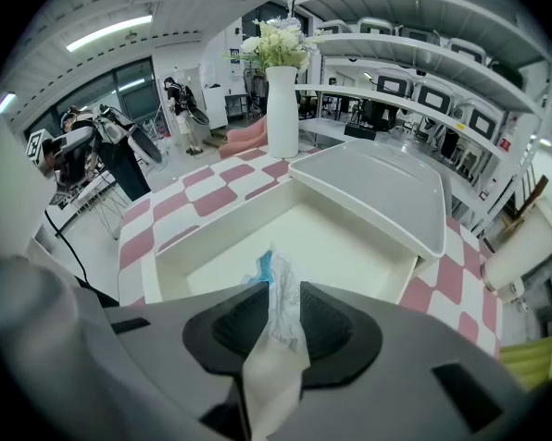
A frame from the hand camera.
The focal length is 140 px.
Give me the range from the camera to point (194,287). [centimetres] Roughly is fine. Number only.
15
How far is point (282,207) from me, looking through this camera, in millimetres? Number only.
205
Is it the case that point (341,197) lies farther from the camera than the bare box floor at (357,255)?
no
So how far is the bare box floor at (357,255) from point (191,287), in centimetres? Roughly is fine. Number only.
21
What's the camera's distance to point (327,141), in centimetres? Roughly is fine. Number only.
178
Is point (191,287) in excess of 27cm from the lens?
no
